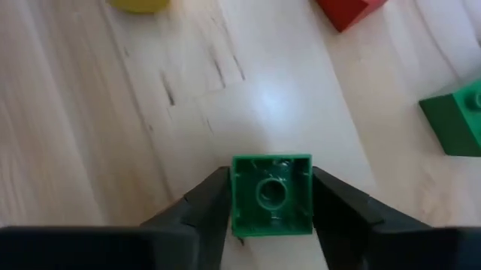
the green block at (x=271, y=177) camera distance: 94 millimetres
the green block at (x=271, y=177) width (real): 30 millimetres
